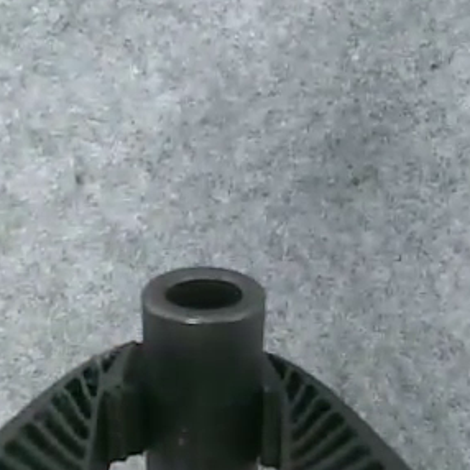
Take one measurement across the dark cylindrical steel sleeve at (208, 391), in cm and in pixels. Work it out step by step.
True size ~ 1.8 cm
Opposite edges: (145, 391), (260, 391)
Size in the image = 260 - 145 = 115 px
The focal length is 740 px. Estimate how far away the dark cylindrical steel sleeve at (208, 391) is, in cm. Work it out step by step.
Depth = focal length * true size / size in the image = 740 * 1.8 / 115 = 11.6 cm
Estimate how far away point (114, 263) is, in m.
0.28
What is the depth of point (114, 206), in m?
0.29
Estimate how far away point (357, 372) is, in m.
0.27
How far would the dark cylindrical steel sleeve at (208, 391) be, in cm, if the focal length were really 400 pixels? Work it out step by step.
Depth = focal length * true size / size in the image = 400 * 1.8 / 115 = 6.3 cm
